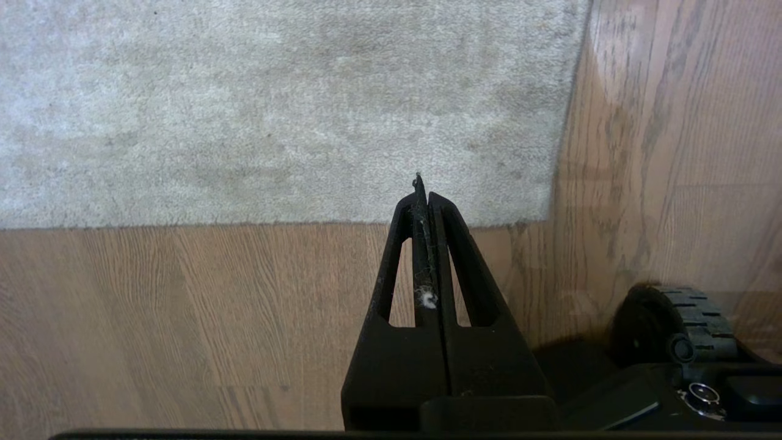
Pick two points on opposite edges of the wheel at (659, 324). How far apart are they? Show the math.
Physical span ≈ 14.4 cm
Edge pixels: (611, 327), (726, 320)
Span in the image = √((726 − 611)² + (327 − 320)²) = 115 px
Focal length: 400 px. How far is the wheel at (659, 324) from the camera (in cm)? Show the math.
Depth = focal length × physical span ÷ span in the image = 400 × 14.4 ÷ 115 = 50.1 cm
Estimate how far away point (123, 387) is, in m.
0.63
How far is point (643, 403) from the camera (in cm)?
35.5
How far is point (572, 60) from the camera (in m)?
0.42
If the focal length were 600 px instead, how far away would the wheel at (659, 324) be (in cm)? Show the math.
Depth = focal length × physical span ÷ span in the image = 600 × 14.4 ÷ 115 = 75.1 cm
